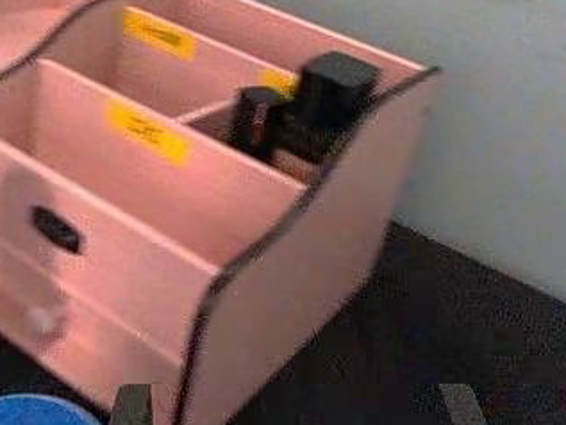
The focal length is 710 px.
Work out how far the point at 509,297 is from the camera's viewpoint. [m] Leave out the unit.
0.456
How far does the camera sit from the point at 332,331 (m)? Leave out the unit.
0.382
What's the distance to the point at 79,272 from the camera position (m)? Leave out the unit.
0.289
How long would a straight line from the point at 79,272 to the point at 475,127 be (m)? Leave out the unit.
0.290
